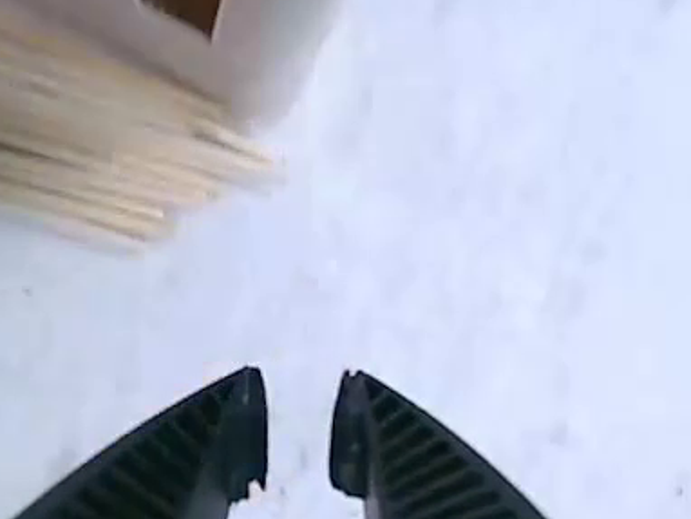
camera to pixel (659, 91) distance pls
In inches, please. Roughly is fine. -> 12 inches
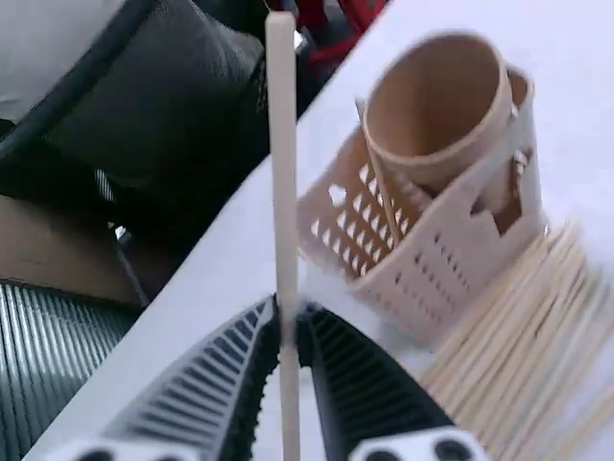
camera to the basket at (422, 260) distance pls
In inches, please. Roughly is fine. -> 10 inches
